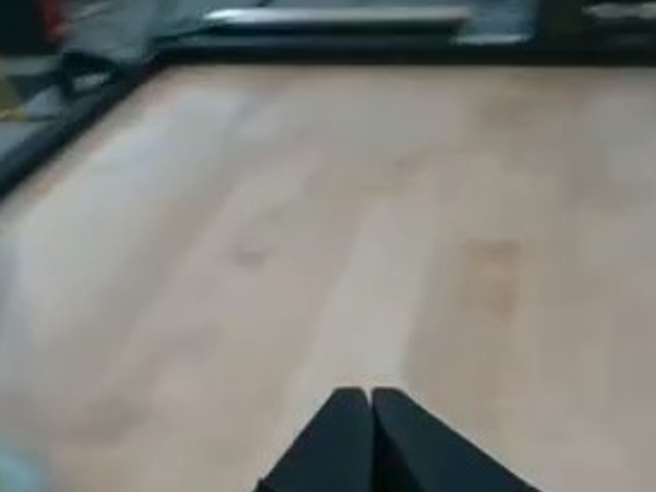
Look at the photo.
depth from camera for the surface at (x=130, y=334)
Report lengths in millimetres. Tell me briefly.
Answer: The surface at (x=130, y=334) is at a depth of 403 mm.
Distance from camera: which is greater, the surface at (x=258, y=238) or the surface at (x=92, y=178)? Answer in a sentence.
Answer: For the surface at (x=258, y=238) versus the surface at (x=92, y=178), the deeper object is the surface at (x=92, y=178).
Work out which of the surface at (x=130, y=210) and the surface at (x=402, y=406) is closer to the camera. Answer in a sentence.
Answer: Between the surface at (x=130, y=210) and the surface at (x=402, y=406), the lens is nearest to the surface at (x=402, y=406).
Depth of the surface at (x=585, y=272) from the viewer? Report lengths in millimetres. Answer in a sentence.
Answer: The camera sees the surface at (x=585, y=272) at a depth of 417 mm.
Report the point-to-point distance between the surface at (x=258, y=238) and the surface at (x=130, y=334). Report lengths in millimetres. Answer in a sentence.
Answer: The Euclidean distance from the surface at (x=258, y=238) to the surface at (x=130, y=334) measures 106 mm.
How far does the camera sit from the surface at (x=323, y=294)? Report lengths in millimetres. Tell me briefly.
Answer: The surface at (x=323, y=294) is at a depth of 419 mm.
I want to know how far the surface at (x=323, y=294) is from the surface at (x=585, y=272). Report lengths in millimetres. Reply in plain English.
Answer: Straight-line distance, the surface at (x=323, y=294) to the surface at (x=585, y=272): 139 mm.
